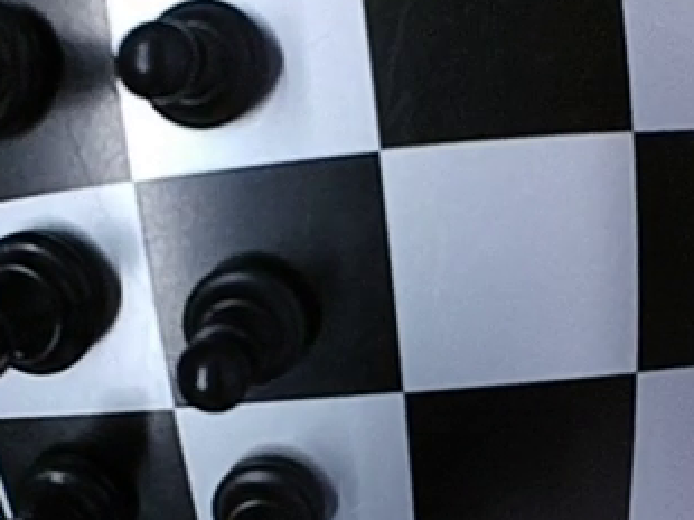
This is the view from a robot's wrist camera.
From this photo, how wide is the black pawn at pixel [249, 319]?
1.5 centimeters.
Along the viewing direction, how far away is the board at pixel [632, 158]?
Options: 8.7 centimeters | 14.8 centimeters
8.7 centimeters
